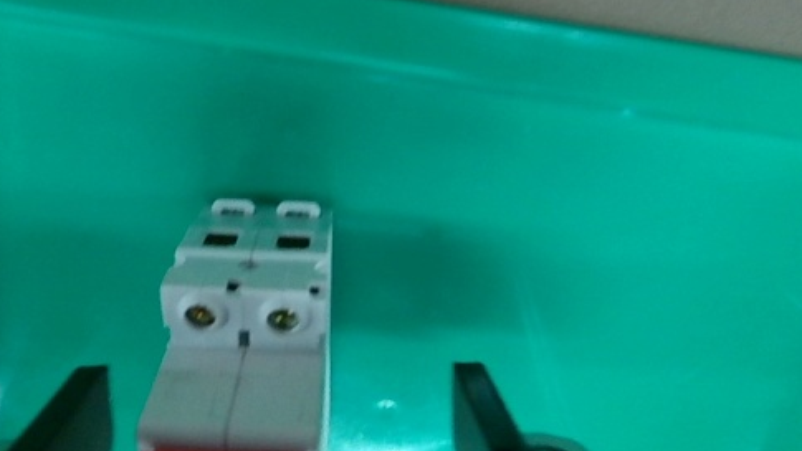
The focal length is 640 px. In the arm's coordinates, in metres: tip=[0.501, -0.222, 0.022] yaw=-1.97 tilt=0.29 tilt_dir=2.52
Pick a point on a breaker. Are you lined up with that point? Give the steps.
Breaker: pixel (237, 413)
Spot straight below the gripper: (281, 380)
Offset right in the picture ≈ -0.004 m
Offset up in the picture ≈ 0.021 m, after correcting for the viewing angle (in raw pixels, the point is below the landing spot)
Picture right, in the arm's axes = (cos(yaw), sin(yaw)) = (cos(-1.97), sin(-1.97)) = (-0.389, -0.921)
Picture up, in the arm's axes = (-sin(yaw), cos(yaw)) = (0.921, -0.389)
Move = offset right * picture right + offset up * picture up = -0.004 * (-0.389, -0.921) + 0.021 * (0.921, -0.389) = (0.021, -0.004) m
New position = tip + move = (0.501, -0.222) + (0.021, -0.004) = (0.522, -0.226) m
Length of the move = sqrt(0.021^2 + (-0.004)^2) = 0.021 m
Lined up (within 0.02 m)? 0.021 >= 0.02, so no
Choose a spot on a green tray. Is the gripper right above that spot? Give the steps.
Green tray: pixel (592, 212)
Spot straight below the gripper: (281, 380)
Offset right in the picture ≈ 0.083 m
Offset up in the picture ≈ 0.036 m
Picture right, in the arm's axes = (cos(yaw), sin(yaw)) = (cos(-1.97), sin(-1.97)) = (-0.389, -0.921)
Picture up, in the arm's axes = (-sin(yaw), cos(yaw)) = (0.921, -0.389)
Move = offset right * picture right + offset up * picture up = 0.083 * (-0.389, -0.921) + 0.036 * (0.921, -0.389) = (0.001, -0.090) m
New position = tip + move = (0.501, -0.222) + (0.001, -0.090) = (0.502, -0.312) m
Length of the move = sqrt(0.001^2 + (-0.090)^2) = 0.090 m
Lined up (within 0.02 m)? 0.090 >= 0.02, so no
